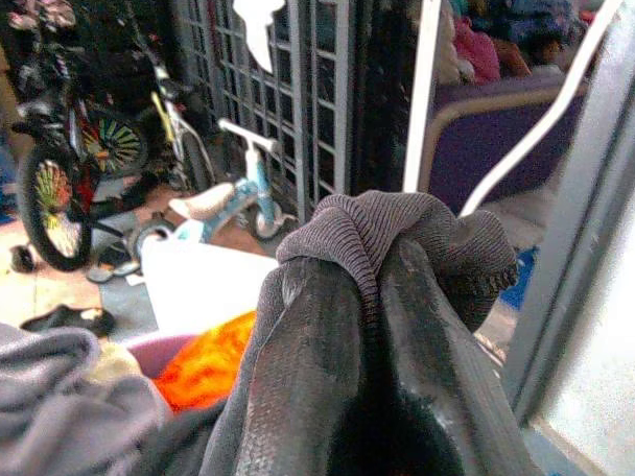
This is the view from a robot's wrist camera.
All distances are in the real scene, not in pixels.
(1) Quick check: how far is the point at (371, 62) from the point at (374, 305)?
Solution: 108.8 cm
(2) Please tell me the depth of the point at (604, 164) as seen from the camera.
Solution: 55.5 cm
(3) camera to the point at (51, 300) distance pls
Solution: 130.2 cm
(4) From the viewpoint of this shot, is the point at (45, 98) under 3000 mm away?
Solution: Yes
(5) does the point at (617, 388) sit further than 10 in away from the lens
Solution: Yes
